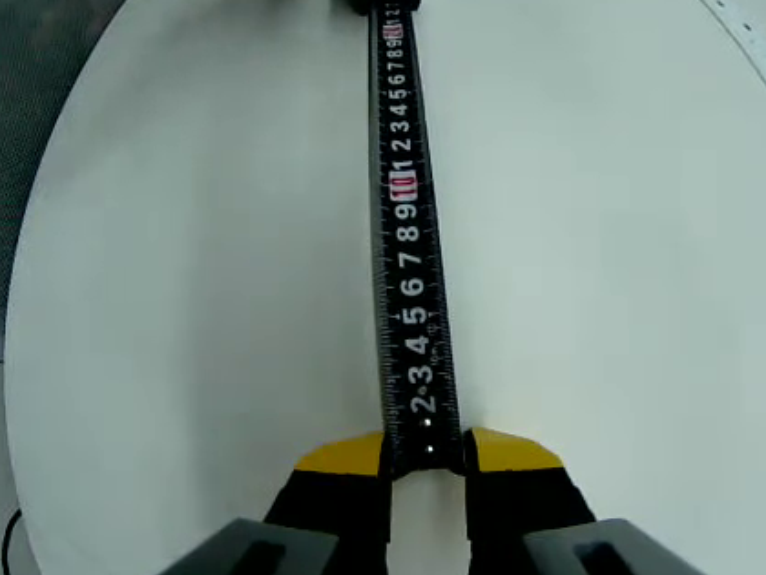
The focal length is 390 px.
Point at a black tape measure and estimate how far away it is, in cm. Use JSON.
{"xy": [418, 387], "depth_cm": 11.6}
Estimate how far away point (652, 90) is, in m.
0.182
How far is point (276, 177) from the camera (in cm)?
16.4
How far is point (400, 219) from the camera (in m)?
0.139
